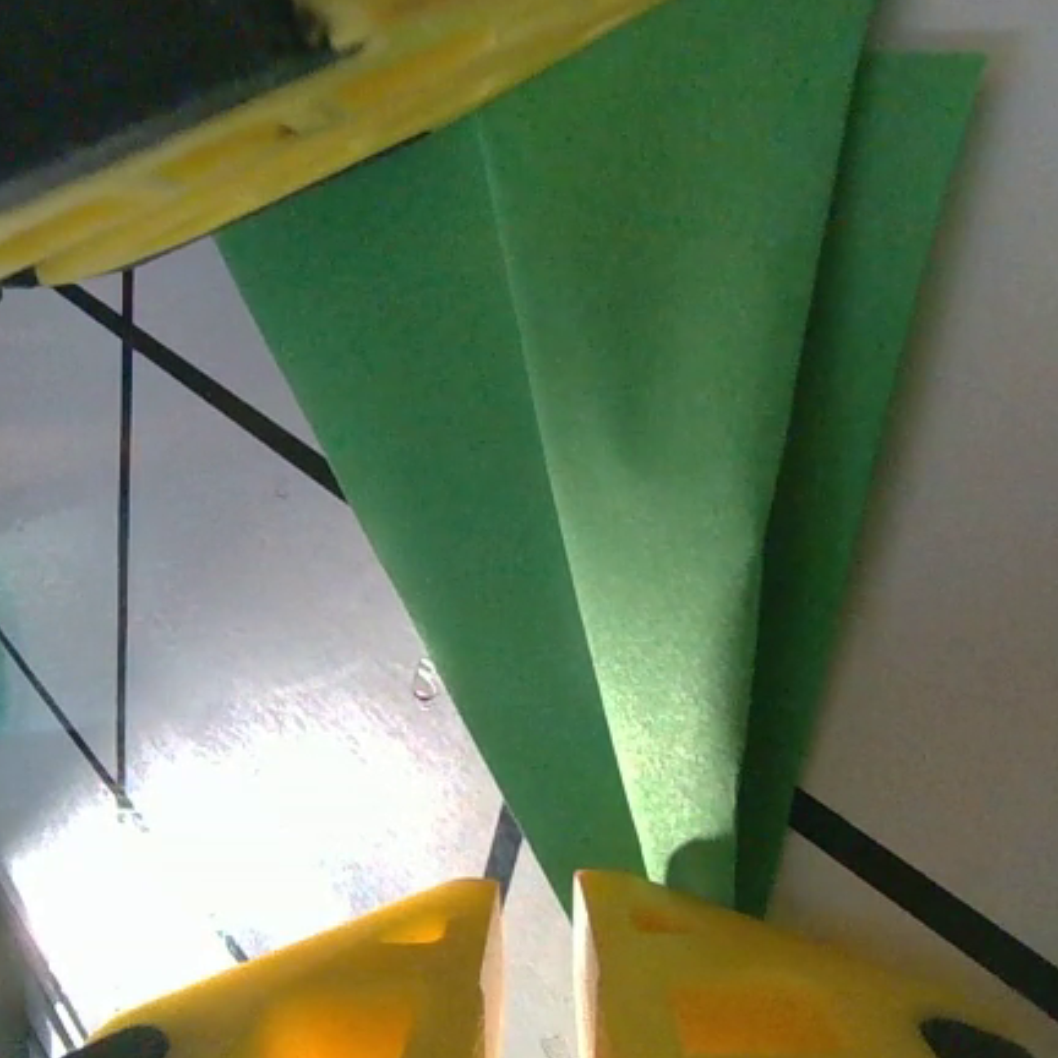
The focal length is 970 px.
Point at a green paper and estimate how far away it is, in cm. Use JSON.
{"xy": [914, 99], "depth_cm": 6.3}
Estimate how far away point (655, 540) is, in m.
0.08
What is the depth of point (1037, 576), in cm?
6.6
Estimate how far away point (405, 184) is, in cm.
9.7
